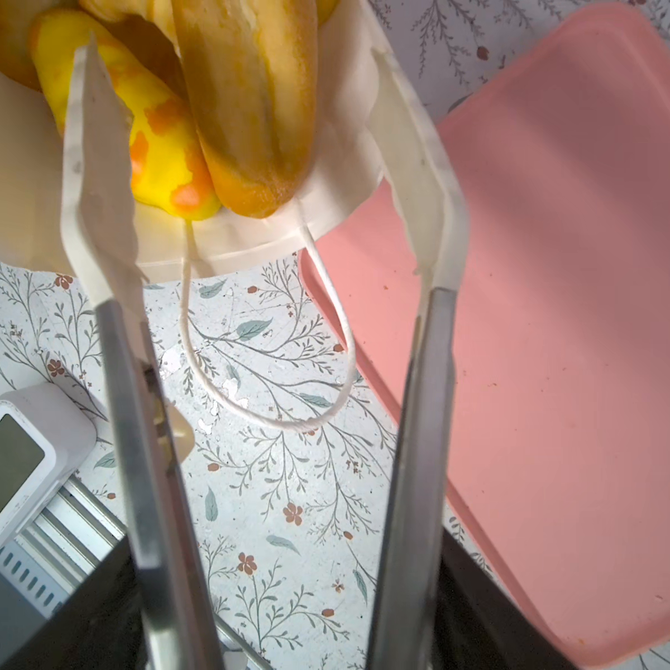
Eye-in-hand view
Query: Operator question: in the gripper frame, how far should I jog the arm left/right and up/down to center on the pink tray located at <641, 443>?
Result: 25.6 cm to the right and 10.5 cm down
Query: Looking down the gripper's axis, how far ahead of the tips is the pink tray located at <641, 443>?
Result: 14.1 cm
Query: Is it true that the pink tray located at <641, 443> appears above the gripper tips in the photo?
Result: yes
